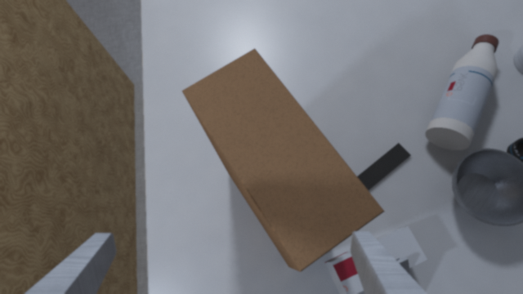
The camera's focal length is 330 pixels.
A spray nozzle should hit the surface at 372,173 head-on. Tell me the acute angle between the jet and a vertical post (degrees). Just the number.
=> 0
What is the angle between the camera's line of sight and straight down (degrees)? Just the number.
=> 20
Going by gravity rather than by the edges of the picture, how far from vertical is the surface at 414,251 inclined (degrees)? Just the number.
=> 90
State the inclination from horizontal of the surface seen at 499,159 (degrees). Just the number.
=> 69
